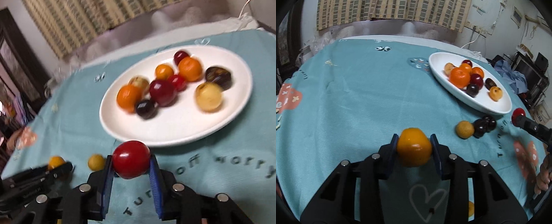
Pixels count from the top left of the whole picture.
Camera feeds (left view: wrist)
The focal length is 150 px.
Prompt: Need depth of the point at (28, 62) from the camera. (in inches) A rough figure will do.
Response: 48 inches

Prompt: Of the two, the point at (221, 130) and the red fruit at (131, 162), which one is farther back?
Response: the point at (221, 130)

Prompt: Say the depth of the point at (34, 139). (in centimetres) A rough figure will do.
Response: 38 centimetres

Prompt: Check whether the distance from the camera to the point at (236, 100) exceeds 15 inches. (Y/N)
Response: N

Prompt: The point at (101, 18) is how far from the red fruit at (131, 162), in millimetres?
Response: 988 millimetres

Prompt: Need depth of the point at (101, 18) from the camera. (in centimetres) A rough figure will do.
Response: 81 centimetres

